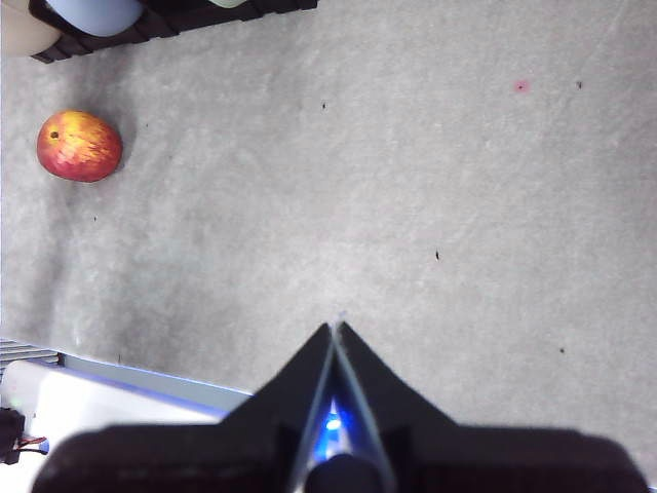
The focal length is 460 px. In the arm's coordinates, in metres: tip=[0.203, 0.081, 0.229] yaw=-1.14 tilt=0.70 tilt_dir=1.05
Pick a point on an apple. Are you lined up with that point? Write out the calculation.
Apple: pixel (79, 145)
Where the gripper would land if lowered straight down: (470, 334)
Error right in the picture ~ -0.363 m
Error up in the picture ~ 0.180 m
Picture right, in the arm's axes = (cos(yaw), sin(yaw)) = (cos(-1.14), sin(-1.14)) = (0.418, -0.909)
Picture up, in the arm's axes = (-sin(yaw), cos(yaw)) = (0.909, 0.418)
Move = error right * picture right + error up * picture up = -0.363 * (0.418, -0.909) + 0.180 * (0.909, 0.418) = (0.012, 0.405) m
Goal = tip + move = (0.203, 0.081) + (0.012, 0.405) = (0.215, 0.486) m
Length of the move = sqrt(0.012**2 + 0.405**2) = 0.405 m
Lined up (within 0.02 m)? 0.405 >= 0.02, so no
